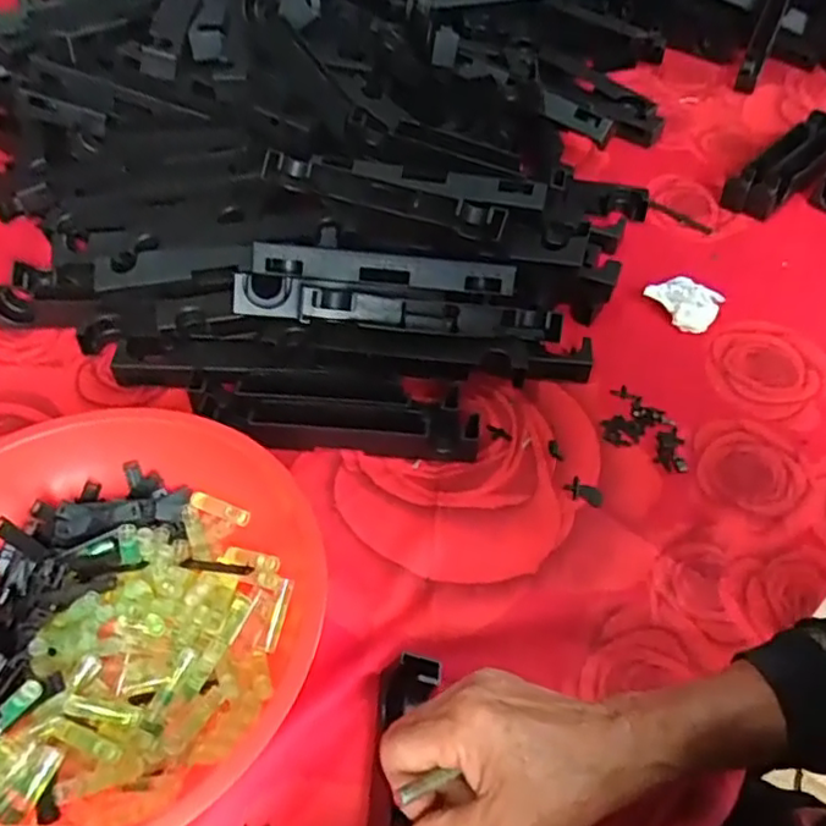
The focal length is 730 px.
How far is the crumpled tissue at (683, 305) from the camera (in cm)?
62.0
